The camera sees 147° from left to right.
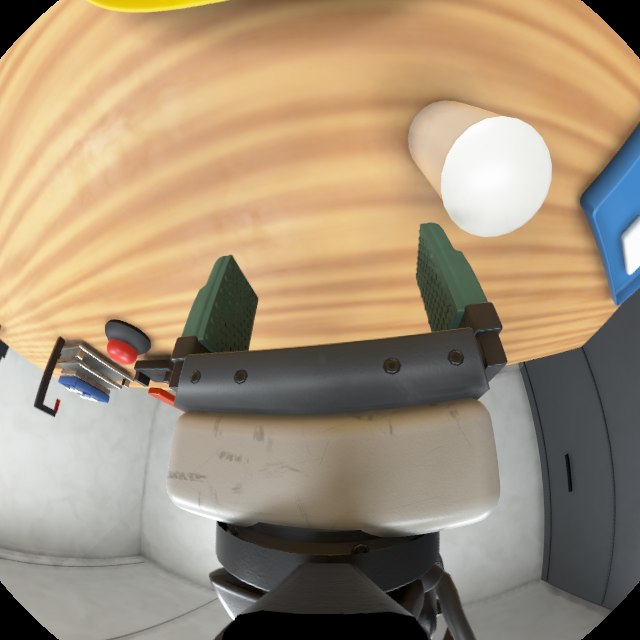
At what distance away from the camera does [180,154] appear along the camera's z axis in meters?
0.15

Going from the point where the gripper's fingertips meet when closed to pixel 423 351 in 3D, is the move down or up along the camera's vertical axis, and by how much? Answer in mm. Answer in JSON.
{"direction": "down", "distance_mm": 38}

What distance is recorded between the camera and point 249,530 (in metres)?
0.04

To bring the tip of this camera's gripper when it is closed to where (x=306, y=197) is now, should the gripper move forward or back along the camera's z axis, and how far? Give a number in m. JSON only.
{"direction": "forward", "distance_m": 0.068}

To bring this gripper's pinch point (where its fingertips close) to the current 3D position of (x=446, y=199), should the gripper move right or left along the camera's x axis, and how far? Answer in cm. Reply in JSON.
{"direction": "right", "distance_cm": 6.4}

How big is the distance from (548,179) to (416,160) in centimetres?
9.5

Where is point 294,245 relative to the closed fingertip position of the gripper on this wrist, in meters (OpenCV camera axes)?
(-0.030, -0.045, 0.112)

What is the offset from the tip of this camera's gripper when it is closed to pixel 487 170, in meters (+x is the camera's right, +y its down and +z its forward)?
(0.081, -0.047, -0.037)

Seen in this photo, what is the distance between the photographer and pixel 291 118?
138mm

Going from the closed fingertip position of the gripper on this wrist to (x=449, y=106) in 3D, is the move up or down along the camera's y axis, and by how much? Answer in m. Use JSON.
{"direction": "up", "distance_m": 0.107}

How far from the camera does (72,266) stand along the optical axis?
23.7 cm

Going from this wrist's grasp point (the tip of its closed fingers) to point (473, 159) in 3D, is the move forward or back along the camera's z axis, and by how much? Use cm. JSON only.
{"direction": "back", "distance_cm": 4.0}

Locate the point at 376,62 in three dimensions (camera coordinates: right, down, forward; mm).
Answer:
(38, -172, 99)

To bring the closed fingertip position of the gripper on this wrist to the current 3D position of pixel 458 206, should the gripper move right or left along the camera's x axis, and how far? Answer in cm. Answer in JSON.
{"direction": "right", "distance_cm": 7.1}

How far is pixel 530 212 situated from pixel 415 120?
0.10 metres

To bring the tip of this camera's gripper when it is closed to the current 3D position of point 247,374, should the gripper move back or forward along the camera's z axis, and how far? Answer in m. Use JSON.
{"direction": "back", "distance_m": 0.058}

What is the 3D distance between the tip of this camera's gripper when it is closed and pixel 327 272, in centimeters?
14.5

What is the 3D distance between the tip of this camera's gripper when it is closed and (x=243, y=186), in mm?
123

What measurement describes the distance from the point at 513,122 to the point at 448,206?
63 millimetres

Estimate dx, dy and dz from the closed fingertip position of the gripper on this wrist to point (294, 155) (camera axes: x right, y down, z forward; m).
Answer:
(-0.024, -0.098, 0.035)
